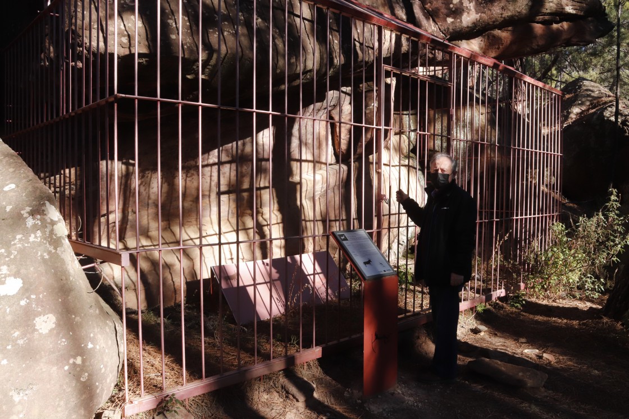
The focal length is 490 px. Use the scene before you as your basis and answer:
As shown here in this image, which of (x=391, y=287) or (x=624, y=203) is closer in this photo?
(x=391, y=287)

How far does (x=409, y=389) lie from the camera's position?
4.15 meters

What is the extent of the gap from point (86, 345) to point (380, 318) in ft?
6.89

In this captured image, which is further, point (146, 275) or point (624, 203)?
point (624, 203)

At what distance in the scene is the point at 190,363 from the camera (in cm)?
396

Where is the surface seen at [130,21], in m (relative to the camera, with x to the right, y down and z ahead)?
(-1.53, -1.57, 4.08)

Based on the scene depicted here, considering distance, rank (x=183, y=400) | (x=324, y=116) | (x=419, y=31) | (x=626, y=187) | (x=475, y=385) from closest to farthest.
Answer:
1. (x=183, y=400)
2. (x=475, y=385)
3. (x=419, y=31)
4. (x=324, y=116)
5. (x=626, y=187)

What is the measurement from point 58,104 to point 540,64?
631 inches

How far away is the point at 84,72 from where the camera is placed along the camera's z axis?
360 cm

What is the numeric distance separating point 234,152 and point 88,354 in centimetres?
373

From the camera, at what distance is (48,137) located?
443cm

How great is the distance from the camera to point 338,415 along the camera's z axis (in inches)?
145

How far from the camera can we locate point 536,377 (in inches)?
167

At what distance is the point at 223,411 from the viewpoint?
11.5 ft

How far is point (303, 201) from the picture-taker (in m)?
6.59

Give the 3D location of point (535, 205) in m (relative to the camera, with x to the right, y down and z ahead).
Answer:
(3.60, -0.07, 7.99)

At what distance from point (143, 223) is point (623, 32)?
15.8m

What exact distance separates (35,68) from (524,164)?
6.22 meters

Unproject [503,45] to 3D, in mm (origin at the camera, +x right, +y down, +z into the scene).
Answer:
(3332, -2901, 8648)

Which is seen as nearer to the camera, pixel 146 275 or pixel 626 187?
pixel 146 275

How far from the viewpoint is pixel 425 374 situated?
4.39m

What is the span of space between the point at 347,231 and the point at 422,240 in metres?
0.80

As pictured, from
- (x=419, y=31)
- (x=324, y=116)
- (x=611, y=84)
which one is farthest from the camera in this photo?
(x=611, y=84)
